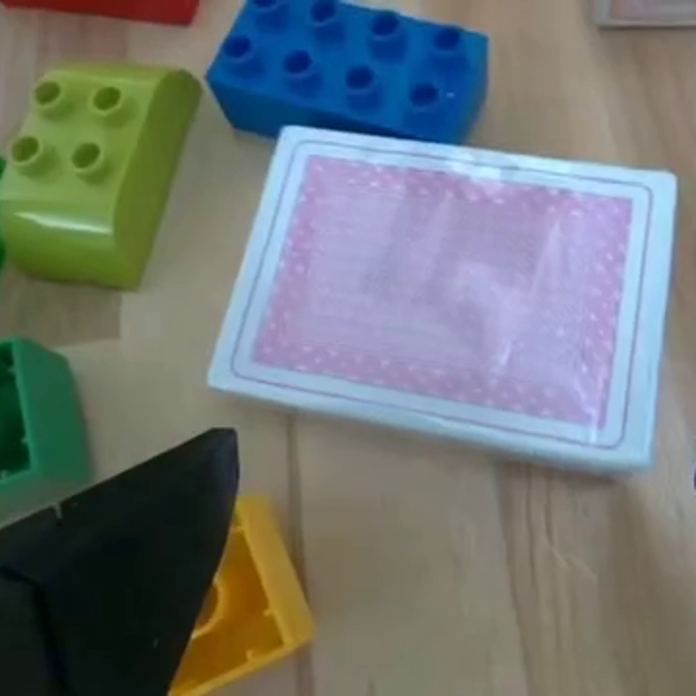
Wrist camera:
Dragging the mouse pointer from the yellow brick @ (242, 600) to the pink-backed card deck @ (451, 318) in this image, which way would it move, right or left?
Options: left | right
right

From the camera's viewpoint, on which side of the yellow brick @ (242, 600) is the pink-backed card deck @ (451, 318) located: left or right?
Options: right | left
right

